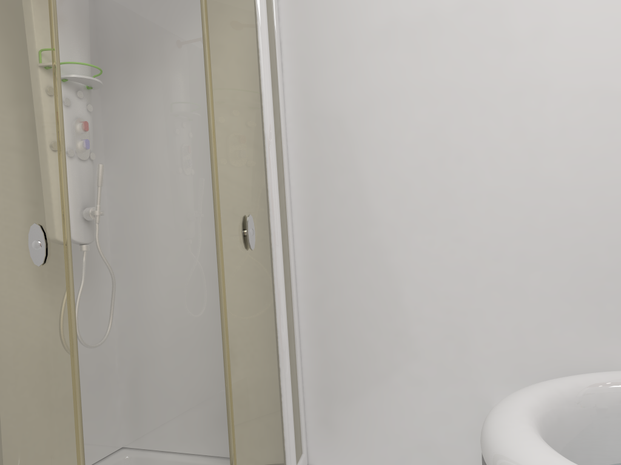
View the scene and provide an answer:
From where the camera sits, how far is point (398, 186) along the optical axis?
6.16ft

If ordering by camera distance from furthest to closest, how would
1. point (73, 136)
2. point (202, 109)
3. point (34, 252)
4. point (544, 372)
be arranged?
1. point (202, 109)
2. point (73, 136)
3. point (544, 372)
4. point (34, 252)

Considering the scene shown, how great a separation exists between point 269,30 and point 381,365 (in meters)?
1.25

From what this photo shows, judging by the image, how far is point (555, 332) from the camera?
1708mm

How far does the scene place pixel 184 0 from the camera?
2164 millimetres

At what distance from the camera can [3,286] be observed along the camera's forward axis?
1.37 metres

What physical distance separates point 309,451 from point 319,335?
0.44 metres

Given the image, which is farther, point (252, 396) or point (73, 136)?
point (73, 136)

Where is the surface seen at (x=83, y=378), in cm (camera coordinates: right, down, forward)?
(-90, 58, 213)

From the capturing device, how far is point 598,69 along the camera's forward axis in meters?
1.65

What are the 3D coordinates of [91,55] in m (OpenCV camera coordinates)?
(-0.93, -0.76, 2.29)

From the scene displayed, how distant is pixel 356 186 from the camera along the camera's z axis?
1934mm

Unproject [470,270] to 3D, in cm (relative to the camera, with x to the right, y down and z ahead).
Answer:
(53, 13, 180)

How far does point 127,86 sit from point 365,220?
3.86 ft

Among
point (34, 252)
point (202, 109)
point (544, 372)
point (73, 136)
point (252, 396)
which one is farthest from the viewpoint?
point (202, 109)

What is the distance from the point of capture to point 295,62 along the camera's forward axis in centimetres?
201

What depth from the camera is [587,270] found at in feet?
5.49

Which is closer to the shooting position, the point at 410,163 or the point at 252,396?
the point at 252,396

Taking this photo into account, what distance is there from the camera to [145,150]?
88.3 inches

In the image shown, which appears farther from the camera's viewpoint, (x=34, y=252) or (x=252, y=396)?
(x=252, y=396)

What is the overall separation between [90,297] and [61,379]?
872 mm

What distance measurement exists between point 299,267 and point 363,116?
60cm

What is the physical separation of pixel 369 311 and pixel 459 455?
567 mm
